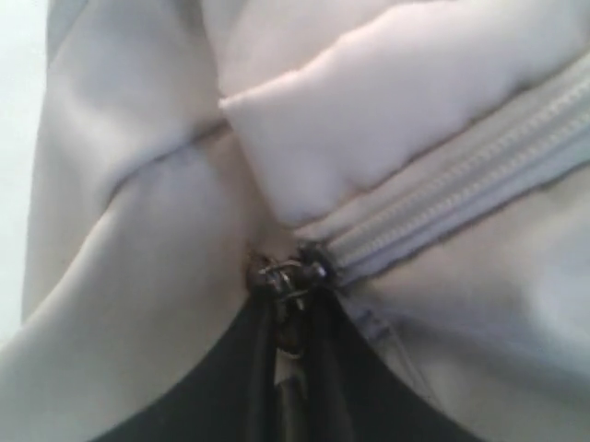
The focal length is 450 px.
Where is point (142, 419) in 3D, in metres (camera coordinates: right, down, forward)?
(-0.020, 0.030, 0.062)

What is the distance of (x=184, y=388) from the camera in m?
0.07

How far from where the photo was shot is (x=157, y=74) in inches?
4.92

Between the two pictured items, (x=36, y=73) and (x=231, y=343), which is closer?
(x=231, y=343)

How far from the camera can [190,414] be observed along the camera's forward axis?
6.3 centimetres

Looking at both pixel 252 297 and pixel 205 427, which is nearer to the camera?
pixel 205 427

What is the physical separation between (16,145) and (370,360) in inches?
8.38

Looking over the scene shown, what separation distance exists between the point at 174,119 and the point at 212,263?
41mm

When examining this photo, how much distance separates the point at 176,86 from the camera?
0.410 ft

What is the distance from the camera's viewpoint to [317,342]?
9.0cm

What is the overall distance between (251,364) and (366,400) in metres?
0.02

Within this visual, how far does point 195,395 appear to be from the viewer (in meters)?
0.07

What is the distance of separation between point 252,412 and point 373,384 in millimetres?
22

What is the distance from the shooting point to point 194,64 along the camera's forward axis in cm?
12.5

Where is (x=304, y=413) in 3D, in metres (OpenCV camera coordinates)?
(0.002, 0.045, 0.098)

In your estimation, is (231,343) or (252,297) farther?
(252,297)

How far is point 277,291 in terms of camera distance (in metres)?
0.11

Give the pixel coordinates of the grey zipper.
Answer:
[461,197]
